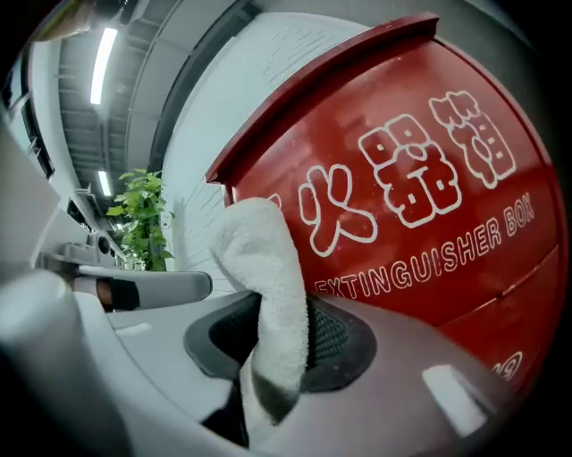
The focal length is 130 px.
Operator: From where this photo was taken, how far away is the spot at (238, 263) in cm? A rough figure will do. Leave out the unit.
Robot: 9
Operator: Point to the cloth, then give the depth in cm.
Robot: (267, 286), 8 cm
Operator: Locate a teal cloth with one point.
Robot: Not in view.
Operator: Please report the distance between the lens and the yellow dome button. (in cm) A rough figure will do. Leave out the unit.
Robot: No yellow dome button visible.
